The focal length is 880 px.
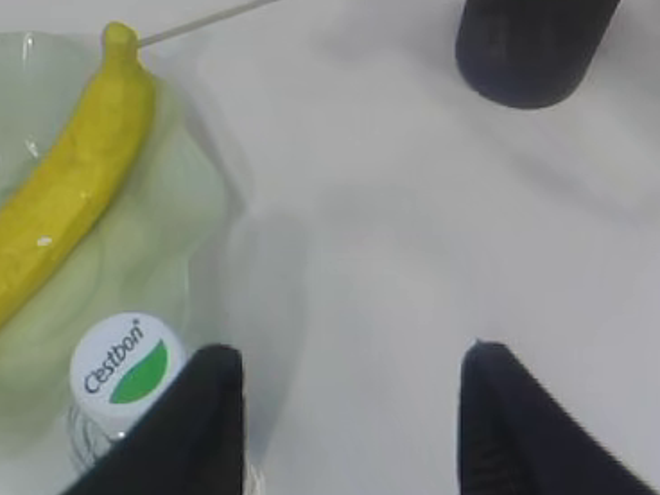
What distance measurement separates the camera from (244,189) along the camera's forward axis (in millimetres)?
472

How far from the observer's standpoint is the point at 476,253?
46.0 cm

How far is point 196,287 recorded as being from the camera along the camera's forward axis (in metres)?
0.45

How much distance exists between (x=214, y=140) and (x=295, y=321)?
116 mm

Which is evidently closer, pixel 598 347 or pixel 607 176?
pixel 598 347

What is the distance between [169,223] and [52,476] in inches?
5.00

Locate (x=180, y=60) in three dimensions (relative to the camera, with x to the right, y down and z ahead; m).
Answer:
(-0.087, -0.109, 0.508)

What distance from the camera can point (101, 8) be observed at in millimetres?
521

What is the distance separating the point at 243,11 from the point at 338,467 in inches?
10.75

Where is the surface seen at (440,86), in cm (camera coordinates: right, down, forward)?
(6.4, -9.3, 50.7)

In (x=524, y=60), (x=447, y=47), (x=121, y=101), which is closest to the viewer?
(x=121, y=101)

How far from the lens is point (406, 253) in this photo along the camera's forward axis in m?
0.46

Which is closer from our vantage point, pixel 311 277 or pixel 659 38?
pixel 311 277

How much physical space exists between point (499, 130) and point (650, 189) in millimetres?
87

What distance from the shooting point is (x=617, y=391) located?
1.415 feet

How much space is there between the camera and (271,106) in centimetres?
49.6

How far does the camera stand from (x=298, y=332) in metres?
0.44

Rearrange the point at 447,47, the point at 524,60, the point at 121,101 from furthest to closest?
1. the point at 447,47
2. the point at 524,60
3. the point at 121,101

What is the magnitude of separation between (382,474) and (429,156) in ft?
0.57

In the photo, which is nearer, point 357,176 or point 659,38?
point 357,176

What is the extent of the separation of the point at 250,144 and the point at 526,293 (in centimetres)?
16.8

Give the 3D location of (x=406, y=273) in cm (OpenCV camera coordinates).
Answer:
(3.9, 1.3, 45.4)

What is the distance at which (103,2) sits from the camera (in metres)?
0.52
